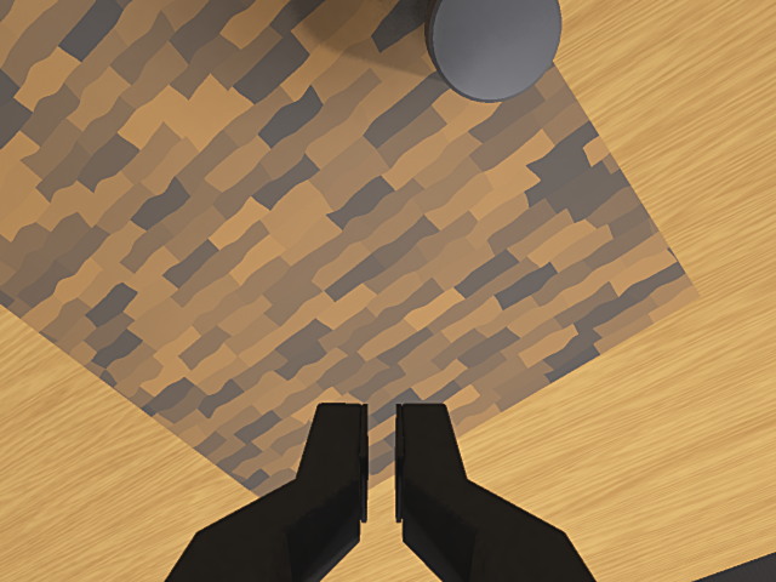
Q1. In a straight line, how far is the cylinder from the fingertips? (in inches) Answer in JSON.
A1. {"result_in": 5.5}

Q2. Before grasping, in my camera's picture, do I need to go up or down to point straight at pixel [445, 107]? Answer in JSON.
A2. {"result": "up"}

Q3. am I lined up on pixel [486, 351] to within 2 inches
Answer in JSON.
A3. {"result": false}

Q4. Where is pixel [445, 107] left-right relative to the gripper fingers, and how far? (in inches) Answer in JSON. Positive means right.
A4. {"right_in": 1.0}

